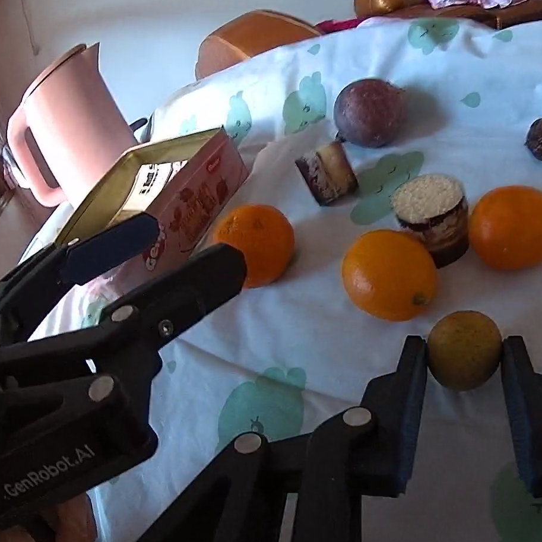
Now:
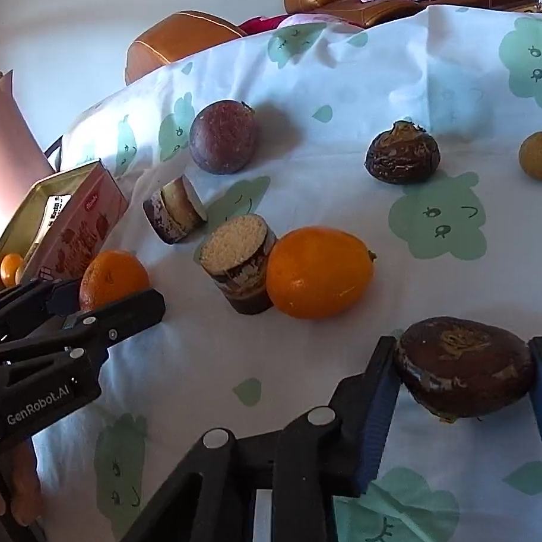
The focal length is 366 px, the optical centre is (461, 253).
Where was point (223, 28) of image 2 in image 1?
[300, 28]
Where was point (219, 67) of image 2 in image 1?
[354, 50]
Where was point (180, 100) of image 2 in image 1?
[307, 79]
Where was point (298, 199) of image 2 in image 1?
[461, 172]
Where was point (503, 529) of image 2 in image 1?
out of view
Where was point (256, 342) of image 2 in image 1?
[444, 291]
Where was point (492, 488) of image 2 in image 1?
out of view
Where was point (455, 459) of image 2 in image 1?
out of view
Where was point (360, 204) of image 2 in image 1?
[526, 179]
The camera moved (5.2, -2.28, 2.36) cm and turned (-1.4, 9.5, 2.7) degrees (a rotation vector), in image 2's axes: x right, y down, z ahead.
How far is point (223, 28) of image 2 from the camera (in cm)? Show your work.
In image 1: (300, 28)
Lens distortion: too large to triangulate
Depth ≈ 85.0 cm
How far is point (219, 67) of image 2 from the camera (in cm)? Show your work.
In image 1: (354, 50)
Lens distortion: too large to triangulate
Depth ≈ 21.4 cm
